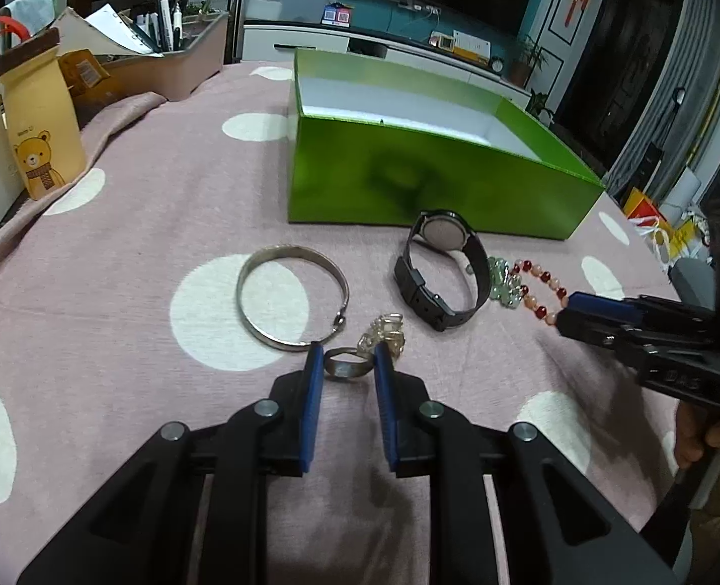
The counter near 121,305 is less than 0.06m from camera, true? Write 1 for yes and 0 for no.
0
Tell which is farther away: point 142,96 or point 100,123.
Point 142,96.
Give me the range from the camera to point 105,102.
About 0.214m.
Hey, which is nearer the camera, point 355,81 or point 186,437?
Point 186,437.
